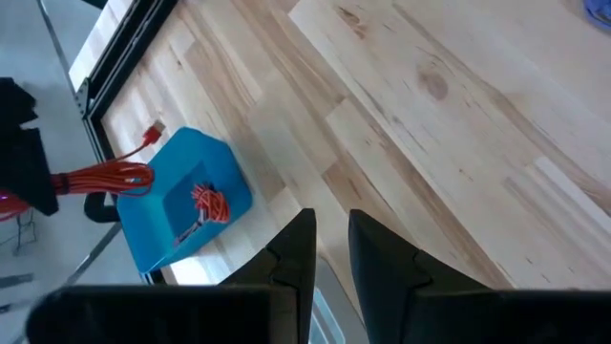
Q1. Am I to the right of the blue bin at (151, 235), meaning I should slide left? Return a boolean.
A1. true

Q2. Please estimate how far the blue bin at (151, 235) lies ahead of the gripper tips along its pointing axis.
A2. 30.7 cm

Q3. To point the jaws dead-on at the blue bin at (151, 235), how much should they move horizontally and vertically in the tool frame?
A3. left 24.7 cm, down 18.8 cm

